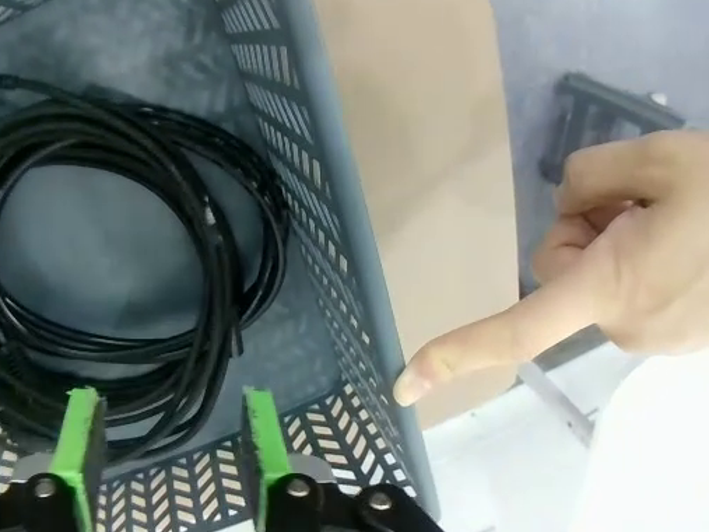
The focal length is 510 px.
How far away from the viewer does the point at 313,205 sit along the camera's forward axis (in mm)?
195

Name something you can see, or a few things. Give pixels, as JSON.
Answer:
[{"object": "coiled black cable", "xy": [94, 272]}]

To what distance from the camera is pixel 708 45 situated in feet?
4.496

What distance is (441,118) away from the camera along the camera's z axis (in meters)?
0.284

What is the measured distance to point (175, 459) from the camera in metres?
0.318

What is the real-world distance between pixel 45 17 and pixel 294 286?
202mm

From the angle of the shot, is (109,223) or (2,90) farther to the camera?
(109,223)

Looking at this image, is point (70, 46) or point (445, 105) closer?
point (70, 46)

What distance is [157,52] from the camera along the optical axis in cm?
21.6

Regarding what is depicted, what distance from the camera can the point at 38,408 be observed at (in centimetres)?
21.9

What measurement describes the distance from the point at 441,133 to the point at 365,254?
153mm

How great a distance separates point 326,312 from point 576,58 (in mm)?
1312

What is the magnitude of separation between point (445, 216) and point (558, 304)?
0.510 ft

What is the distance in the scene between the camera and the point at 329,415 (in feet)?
1.058

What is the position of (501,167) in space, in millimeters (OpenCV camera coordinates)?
(95, -63, 313)

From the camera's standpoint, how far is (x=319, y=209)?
0.187 meters

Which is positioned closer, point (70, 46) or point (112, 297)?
point (70, 46)

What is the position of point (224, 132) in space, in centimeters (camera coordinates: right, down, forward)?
(-6.4, -6.6, 24.0)
